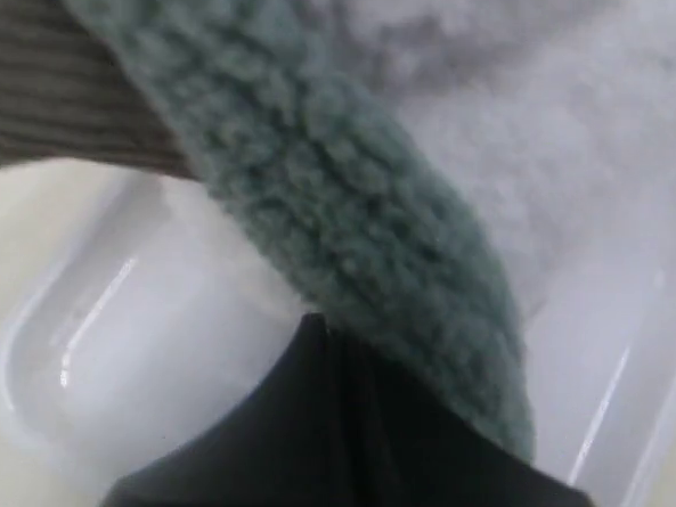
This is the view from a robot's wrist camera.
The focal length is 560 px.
Q1. Camera-to-spot at <322, 425> range, in m?
A1. 0.075 m

Q2. Depth estimate for the spot at <54, 284>, please. Report lengths in m.
A2. 0.195 m

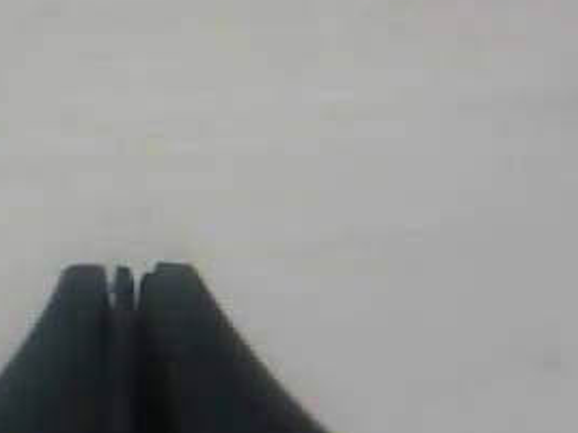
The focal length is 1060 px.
Q3. Camera-to-spot at <462, 59> range, in m?
A3. 0.538 m

Q4. Depth estimate for the spot at <469, 225>, please. Report lengths in m.
A4. 0.437 m

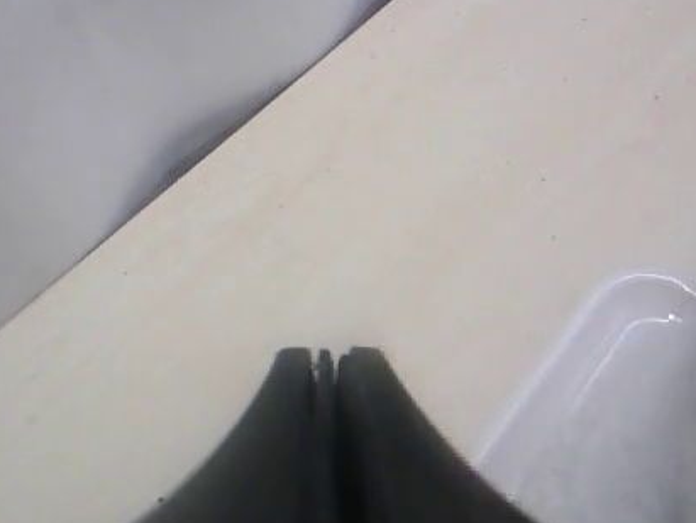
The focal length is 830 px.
Q5. Camera-to-spot at <512, 137> range, in m?
A5. 0.420 m

Q6. Depth estimate for the spot at <481, 461>, please. Report lengths in m.
A6. 0.319 m

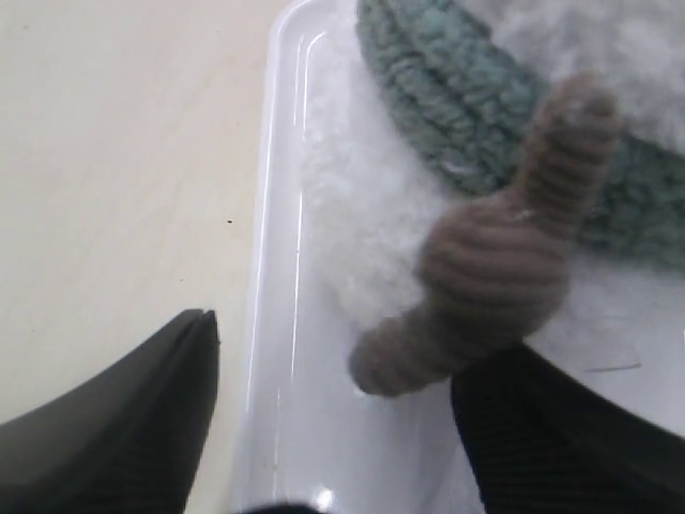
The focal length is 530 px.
Q7. Camera-to-spot at <128, 493> range, in m?
A7. 0.074 m

Q8. Depth estimate for the spot at <160, 238>, please. Report lengths in m.
A8. 0.251 m

